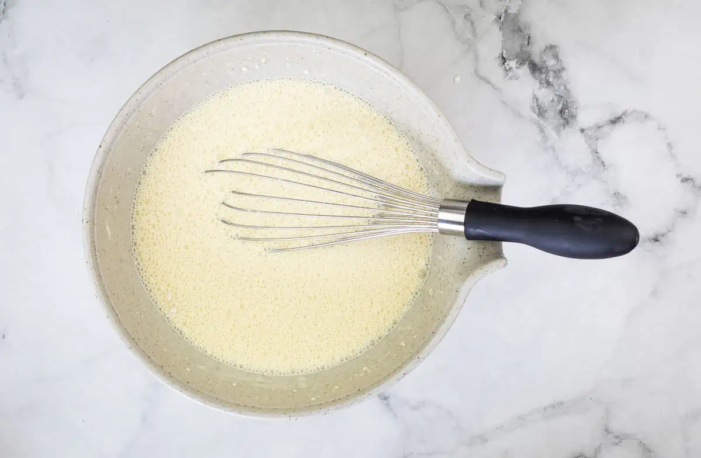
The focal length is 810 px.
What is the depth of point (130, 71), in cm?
58.0
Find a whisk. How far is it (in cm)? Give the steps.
Location: (415, 212)
Edges: (208, 170), (635, 240)
Size in the image = sqrt((635 - 208)^2 + (240 - 170)^2) = 433 px
Actual size: about 27.7 cm
Distance = focal length * actual size / size in the image = 810 * 27.7 / 433 = 51.8 cm
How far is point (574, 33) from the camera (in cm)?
57.9
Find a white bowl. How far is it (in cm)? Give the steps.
Location: (256, 66)
Edges: (87, 200), (498, 245)
Size in the image = sqrt((498 - 87)^2 + (245 - 200)^2) = 413 px
Actual size: about 26.8 cm
Distance = focal length * actual size / size in the image = 810 * 26.8 / 413 = 52.6 cm
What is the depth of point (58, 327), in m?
0.590
